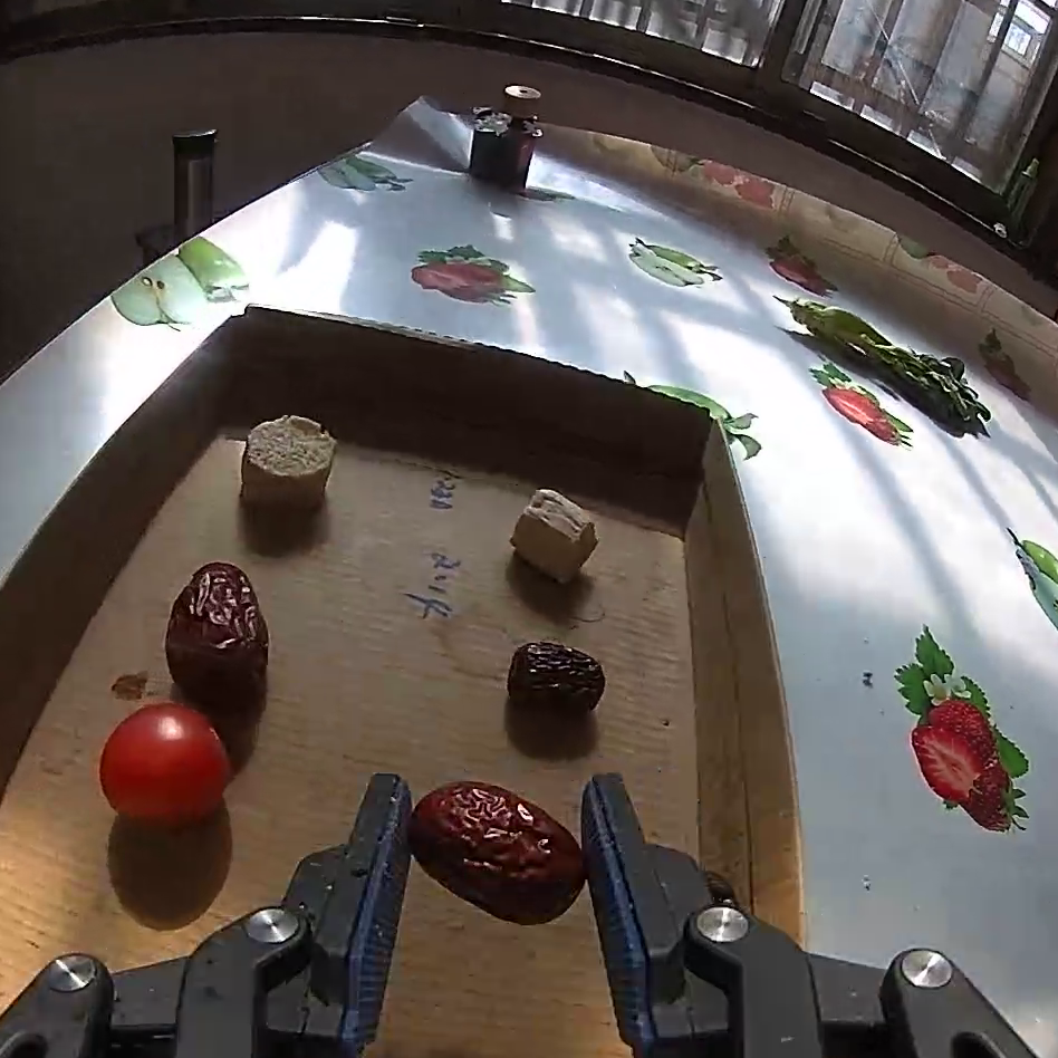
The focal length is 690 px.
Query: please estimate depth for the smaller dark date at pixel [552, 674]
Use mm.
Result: 187 mm
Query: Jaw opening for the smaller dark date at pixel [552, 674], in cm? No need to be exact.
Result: 2 cm
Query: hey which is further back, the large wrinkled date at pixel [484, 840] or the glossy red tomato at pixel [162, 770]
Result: the glossy red tomato
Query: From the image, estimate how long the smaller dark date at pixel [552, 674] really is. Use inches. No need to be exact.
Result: 1 in
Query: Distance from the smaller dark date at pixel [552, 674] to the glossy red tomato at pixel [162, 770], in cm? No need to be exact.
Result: 10 cm
